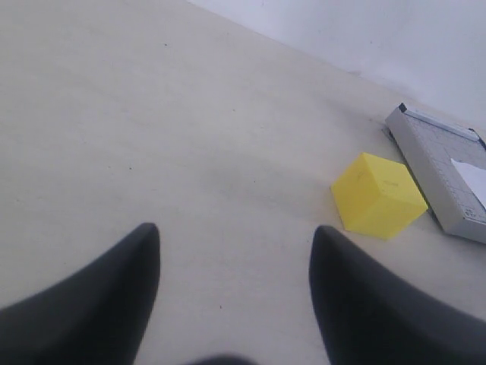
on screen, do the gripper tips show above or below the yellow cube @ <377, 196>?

Below

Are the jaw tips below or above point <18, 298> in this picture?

Above

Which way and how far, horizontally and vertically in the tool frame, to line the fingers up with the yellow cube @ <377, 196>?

13.7 cm right, 8.2 cm down

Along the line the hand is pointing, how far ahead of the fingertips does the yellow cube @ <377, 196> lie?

About 21.6 cm

